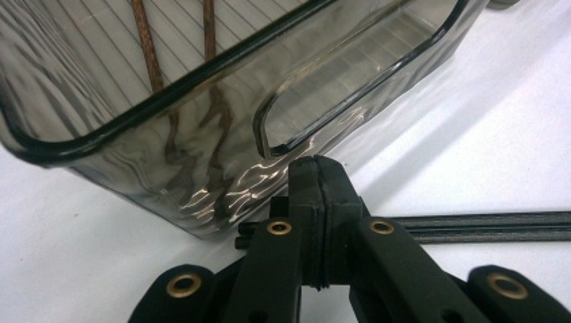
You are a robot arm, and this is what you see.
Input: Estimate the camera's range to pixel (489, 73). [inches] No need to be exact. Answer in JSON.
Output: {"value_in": 5}
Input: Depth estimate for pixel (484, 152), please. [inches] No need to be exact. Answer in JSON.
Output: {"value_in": 5}
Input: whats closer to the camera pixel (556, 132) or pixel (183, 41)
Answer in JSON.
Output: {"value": "pixel (556, 132)"}
